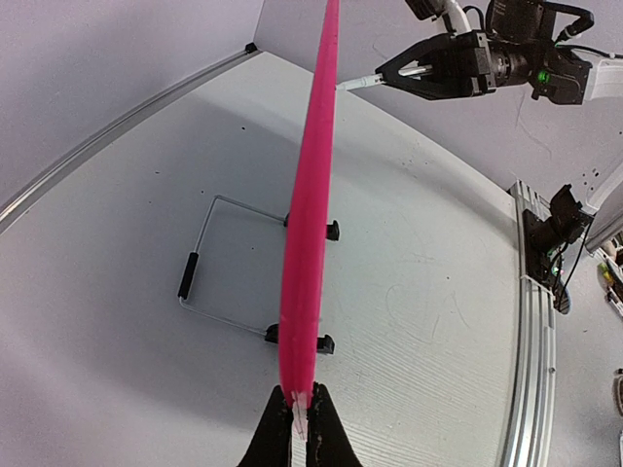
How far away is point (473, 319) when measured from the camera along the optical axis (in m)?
0.438

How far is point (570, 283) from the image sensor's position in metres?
0.570

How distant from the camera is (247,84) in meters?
0.619

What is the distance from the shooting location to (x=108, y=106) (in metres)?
0.443

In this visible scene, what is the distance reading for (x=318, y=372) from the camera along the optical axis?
1.093 ft

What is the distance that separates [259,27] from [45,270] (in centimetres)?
73.7

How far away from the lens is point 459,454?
0.308 m

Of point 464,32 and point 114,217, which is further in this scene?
point 114,217

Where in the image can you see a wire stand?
[188,276]

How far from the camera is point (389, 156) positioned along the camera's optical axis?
0.610 metres

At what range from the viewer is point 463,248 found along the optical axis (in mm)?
521

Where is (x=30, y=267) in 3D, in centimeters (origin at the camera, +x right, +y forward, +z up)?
(-31.5, 29.1, -4.5)

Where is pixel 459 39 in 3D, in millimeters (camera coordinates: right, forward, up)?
(155, 267, 187)

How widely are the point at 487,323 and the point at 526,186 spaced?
1.507ft

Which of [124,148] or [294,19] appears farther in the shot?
[294,19]

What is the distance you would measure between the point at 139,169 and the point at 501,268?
0.619 meters

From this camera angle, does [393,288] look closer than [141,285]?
No

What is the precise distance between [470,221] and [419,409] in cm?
37.4
